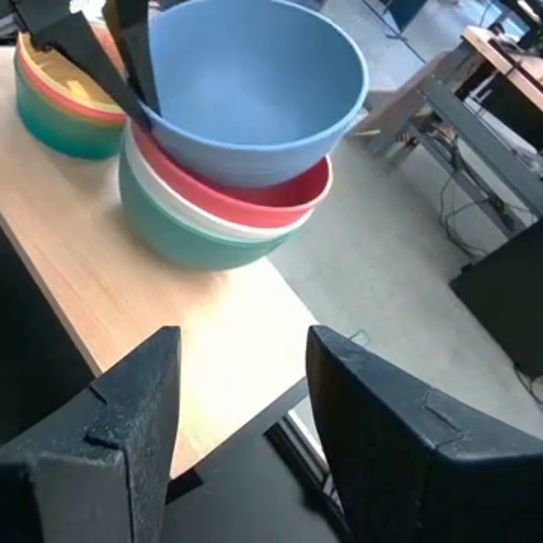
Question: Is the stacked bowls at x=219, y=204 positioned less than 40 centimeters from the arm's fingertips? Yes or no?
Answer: yes

